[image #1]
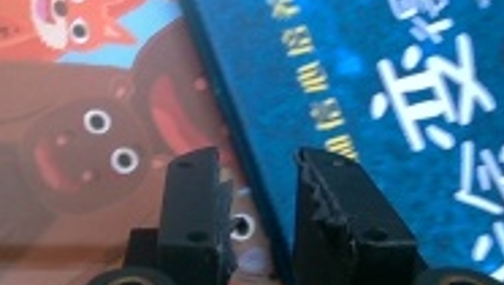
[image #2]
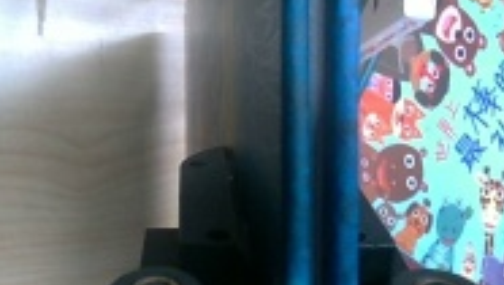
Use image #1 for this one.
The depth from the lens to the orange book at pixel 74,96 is 0.12 metres.
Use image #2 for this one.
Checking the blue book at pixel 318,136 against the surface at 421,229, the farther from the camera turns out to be the surface at 421,229.
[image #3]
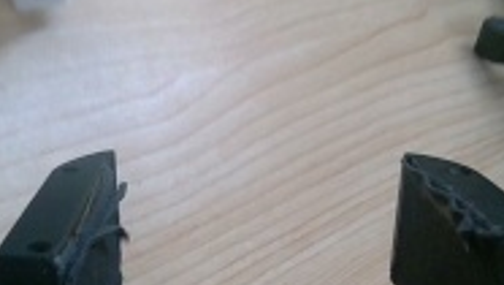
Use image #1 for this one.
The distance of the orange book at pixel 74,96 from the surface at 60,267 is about 0.04 metres.
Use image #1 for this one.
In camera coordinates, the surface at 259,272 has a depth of 0.12 metres.
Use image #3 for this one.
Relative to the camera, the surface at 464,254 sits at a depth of 0.08 metres.
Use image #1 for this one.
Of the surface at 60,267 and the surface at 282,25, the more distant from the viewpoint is the surface at 282,25.
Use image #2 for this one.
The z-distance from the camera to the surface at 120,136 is 0.35 metres.
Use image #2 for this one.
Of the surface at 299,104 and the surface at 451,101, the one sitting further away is the surface at 451,101.
